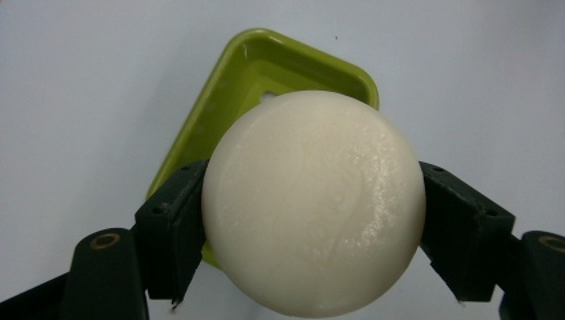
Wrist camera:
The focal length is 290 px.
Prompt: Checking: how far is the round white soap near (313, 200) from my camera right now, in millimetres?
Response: ~75 mm.

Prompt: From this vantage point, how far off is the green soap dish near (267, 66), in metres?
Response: ~0.186 m.

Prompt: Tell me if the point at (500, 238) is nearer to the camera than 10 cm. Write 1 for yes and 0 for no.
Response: 1

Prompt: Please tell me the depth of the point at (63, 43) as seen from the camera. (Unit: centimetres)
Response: ~20.8 cm.

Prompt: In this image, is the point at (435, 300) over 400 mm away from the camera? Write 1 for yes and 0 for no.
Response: 0

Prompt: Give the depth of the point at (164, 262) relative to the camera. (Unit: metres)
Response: ~0.068 m.

